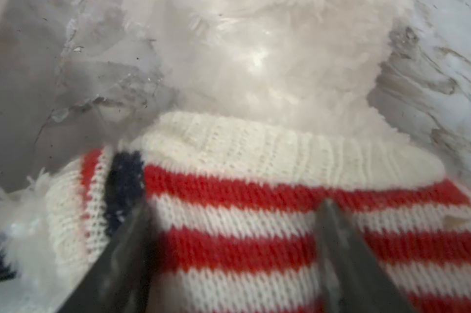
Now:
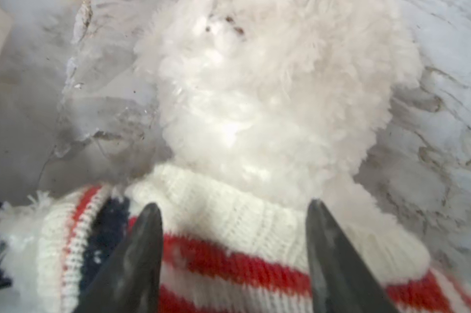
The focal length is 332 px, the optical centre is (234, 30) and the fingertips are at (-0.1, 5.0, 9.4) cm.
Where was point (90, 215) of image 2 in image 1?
[102, 175]
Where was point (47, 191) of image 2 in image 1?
[43, 168]
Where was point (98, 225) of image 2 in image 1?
[111, 184]
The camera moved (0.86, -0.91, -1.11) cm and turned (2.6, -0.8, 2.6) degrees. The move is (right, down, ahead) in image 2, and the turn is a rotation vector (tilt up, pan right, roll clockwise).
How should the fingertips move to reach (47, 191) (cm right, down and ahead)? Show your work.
Match in image 1: (43, 168)
Lens distortion: small, but non-square pixels can throw off triangulation
Depth: about 17.8 cm
Right of the camera: about -10.1 cm
Down from the camera: about 8.1 cm
From the fingertips = (right, down, depth) - fingertips = (-10.1, 8.1, 17.8) - (-0.1, 5.0, 9.4) = (-10.0, 3.1, 8.4) cm
Would the fingertips close on that exact spot? no
